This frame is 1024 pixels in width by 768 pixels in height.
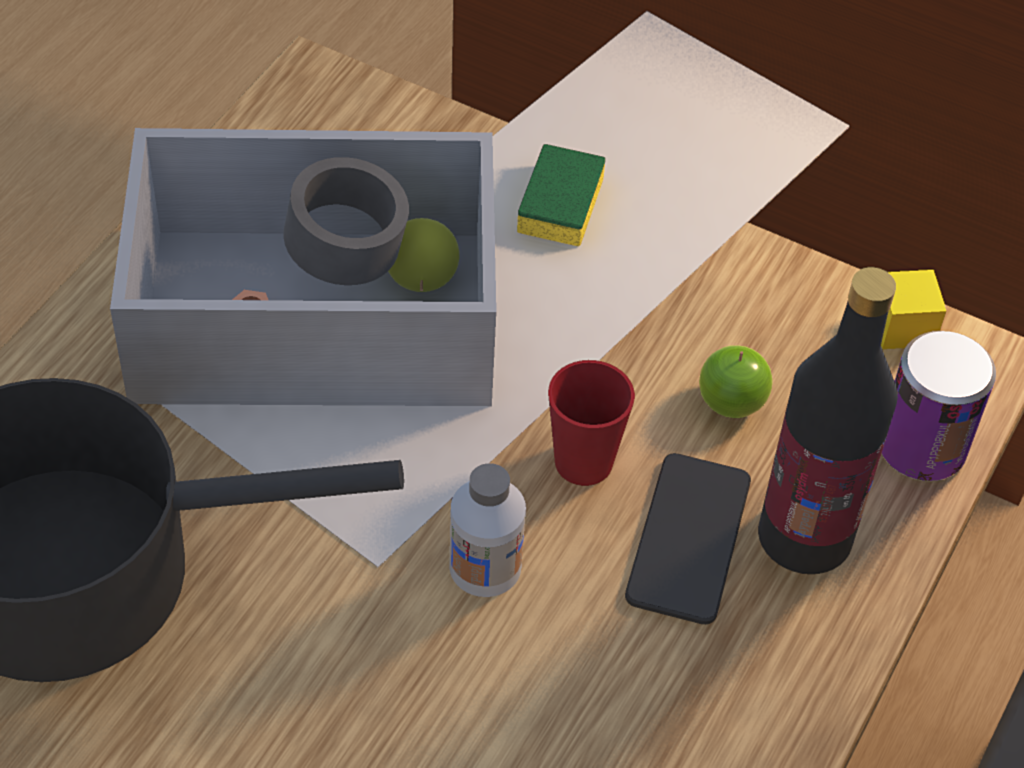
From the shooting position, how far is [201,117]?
2.731 metres

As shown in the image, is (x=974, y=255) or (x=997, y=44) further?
(x=974, y=255)

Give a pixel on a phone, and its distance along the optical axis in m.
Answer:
(688, 539), 1.553 m

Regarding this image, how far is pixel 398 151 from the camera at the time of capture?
5.474 ft

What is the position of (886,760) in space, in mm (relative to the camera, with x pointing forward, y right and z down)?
(2150, 408, 411)

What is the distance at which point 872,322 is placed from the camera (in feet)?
4.412

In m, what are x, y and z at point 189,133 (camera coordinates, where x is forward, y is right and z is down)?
(1.653, -0.270, -0.210)

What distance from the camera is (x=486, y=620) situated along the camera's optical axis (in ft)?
4.952

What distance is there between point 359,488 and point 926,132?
885 mm

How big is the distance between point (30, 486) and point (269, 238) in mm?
321

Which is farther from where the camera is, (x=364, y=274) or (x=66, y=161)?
(x=66, y=161)

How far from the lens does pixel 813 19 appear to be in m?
2.009

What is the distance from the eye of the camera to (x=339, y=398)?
1.624m

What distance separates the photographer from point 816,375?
139.9cm

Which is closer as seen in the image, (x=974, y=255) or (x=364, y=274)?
(x=364, y=274)

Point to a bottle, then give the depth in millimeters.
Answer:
(487, 532), 1458 millimeters

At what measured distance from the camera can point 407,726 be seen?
4.757ft

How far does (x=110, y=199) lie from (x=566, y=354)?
113.8cm

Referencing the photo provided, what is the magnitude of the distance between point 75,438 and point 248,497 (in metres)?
0.194
